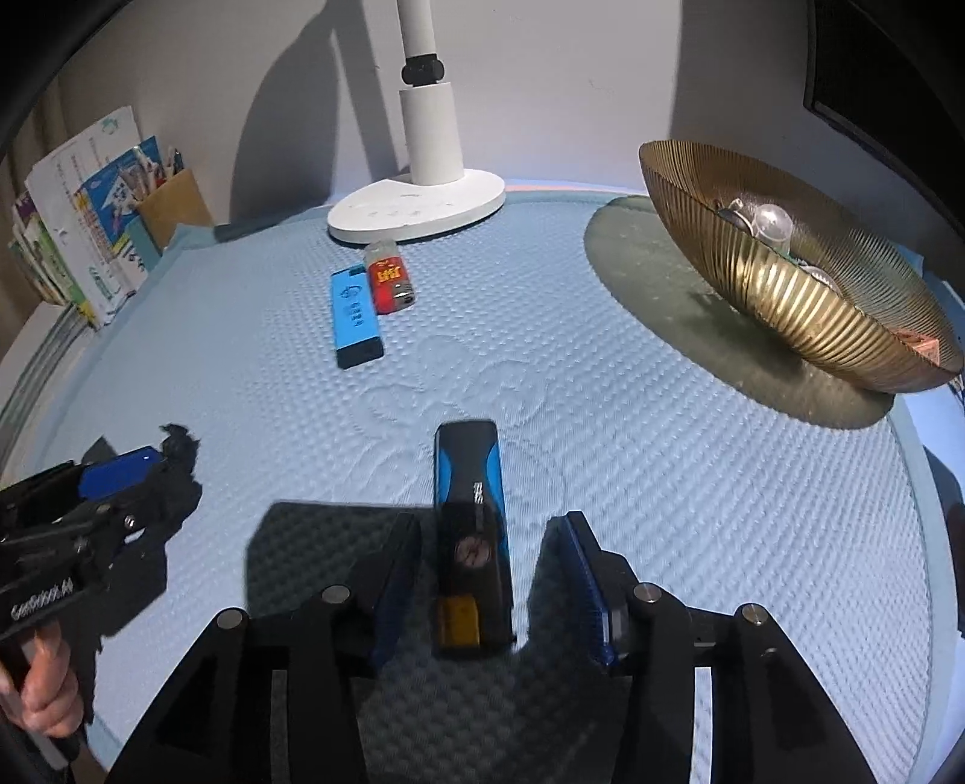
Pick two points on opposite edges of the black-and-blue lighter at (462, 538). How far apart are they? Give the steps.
Real size ≈ 2.2 cm
Opposite edges: (436, 540), (507, 536)
Apparent size = √((507 - 436)² + (540 - 536)²) = 71 px
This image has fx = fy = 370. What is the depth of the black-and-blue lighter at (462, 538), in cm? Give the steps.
Depth = focal length · real size / apparent size = 370 · 2.2 / 71 = 11.5 cm
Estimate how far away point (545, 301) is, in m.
0.190
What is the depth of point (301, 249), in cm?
26.1
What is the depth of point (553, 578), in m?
0.112
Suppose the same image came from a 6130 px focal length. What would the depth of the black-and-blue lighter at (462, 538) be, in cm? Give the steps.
Depth = focal length · real size / apparent size = 6130 · 2.2 / 71 = 189.9 cm
